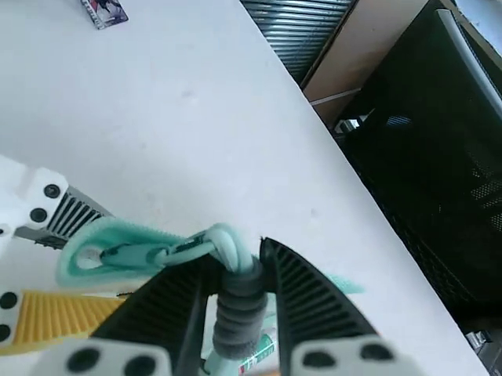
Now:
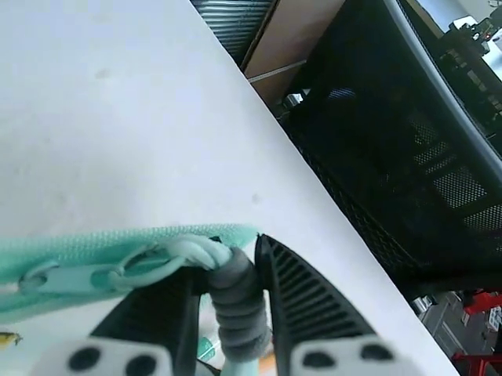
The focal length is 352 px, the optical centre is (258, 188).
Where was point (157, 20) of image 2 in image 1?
[269, 73]
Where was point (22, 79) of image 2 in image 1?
[165, 112]
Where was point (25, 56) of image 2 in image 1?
[169, 94]
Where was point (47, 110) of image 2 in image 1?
[181, 139]
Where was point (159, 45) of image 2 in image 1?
[269, 94]
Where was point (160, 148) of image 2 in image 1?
[262, 181]
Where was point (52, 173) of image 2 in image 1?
[180, 190]
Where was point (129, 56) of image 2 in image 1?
[245, 101]
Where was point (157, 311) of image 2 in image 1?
on the gripper
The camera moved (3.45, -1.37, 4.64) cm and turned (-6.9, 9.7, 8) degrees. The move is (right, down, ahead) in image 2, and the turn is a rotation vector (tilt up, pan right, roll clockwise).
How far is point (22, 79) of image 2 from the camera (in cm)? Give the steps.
Match in image 1: (165, 112)
Lens distortion: small
Corrected for the turn = (165, 112) rotated by (6.9, -9.7, -8) degrees = (79, 79)
Shift in x = 79 - 22 = 57 px
Pixels from centre = 79 - 258 = -179 px
Depth = (focal length * move right - pixels from centre * move ahead) / shift = (352 * 3.45 - (-179) * 4.64) / 57 = (1214.4 - (-830.56)) / 57 = 2044.96 / 57 = 35.9 cm
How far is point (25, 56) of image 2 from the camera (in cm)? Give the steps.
Match in image 1: (169, 94)
Lens distortion: small
Corrected for the turn = (169, 94) rotated by (6.9, -9.7, -8) degrees = (80, 58)
Shift in x = 80 - 25 = 55 px
Pixels from centre = 80 - 258 = -178 px
Depth = (focal length * move right - pixels from centre * move ahead) / shift = (352 * 3.45 - (-178) * 4.64) / 55 = (1214.4 - (-825.92)) / 55 = 2040.32 / 55 = 37.1 cm
